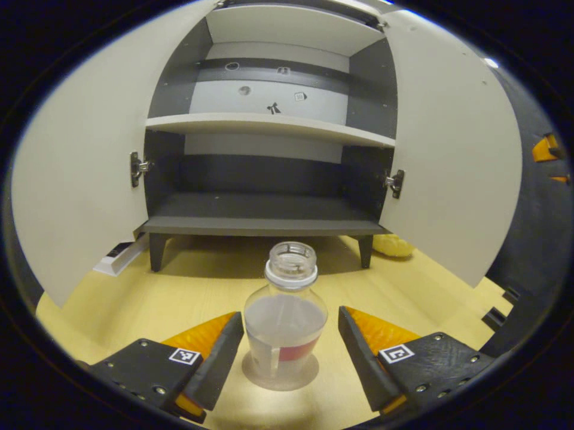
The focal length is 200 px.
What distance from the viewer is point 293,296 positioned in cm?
10.7

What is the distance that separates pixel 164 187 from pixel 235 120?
24.9cm

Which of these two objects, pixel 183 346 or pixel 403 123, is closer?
pixel 183 346

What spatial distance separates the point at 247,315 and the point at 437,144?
0.378 metres

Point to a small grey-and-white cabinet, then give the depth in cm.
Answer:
(266,122), 27.0 cm

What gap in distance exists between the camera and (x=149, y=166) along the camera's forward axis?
9.62 inches

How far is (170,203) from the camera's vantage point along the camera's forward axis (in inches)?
14.80

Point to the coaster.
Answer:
[280, 383]

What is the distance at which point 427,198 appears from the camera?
0.264 meters

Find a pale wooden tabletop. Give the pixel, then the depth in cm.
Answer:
[152, 298], 23.2 cm

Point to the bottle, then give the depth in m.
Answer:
(286, 319), 0.102 m

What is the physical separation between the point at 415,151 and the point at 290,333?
380 mm

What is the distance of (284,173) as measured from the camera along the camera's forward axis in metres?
0.548

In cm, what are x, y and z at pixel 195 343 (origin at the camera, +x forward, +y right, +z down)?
(8.1, -5.5, 8.9)

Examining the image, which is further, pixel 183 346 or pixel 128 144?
pixel 128 144

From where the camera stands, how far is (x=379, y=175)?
395mm

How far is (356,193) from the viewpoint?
49.3 cm

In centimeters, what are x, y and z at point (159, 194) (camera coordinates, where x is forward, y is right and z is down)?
(34.9, -27.6, -5.2)

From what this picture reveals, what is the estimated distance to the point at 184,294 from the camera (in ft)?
0.865

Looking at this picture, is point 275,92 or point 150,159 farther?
point 275,92

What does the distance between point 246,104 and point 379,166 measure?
1.419 ft
